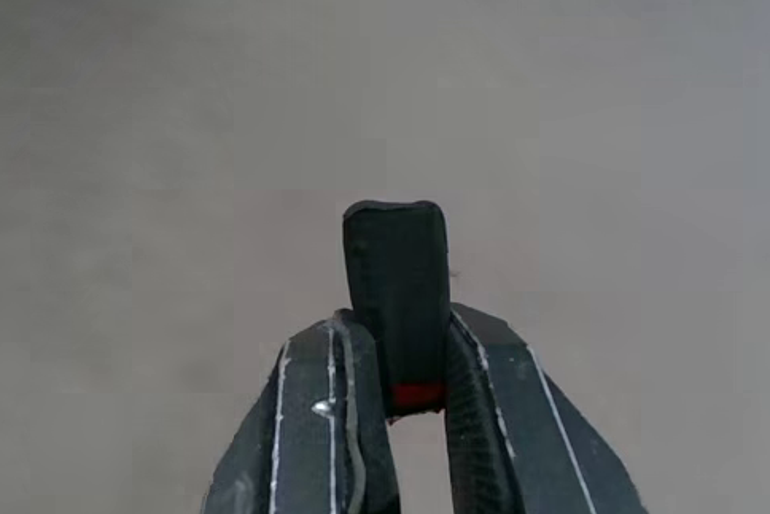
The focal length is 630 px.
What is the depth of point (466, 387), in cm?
7.7
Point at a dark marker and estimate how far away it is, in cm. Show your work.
Position in the image: (396, 288)
Opposite edges: (391, 203), (412, 413)
Apparent span = sqrt((412 - 391)^2 + (413 - 203)^2) = 211 px
Physical span ≈ 3.1 cm
Depth = focal length * physical span / apparent span = 630 * 3.1 / 211 = 9.3 cm
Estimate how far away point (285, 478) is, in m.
0.062
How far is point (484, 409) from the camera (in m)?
0.070
